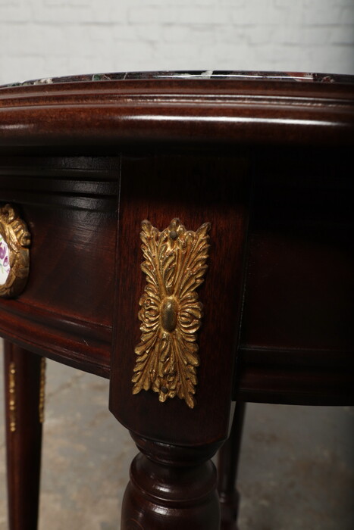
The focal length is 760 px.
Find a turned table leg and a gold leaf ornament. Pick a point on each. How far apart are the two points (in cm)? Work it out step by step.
Turned table leg: at (171, 488), depth ≈ 41.3 cm
Gold leaf ornament: at (171, 310), depth ≈ 37.1 cm
Difference in the image plane ≈ 10.0 cm
Depth difference = 41.3 − 37.1 = 4.2 cm
Straight-line distance = √(difference in the image plane² + depth difference²) = √(10.0² + 4.2²) = 10.8 cm
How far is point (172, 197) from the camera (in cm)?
36.6
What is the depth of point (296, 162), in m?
0.36
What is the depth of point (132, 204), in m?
0.38
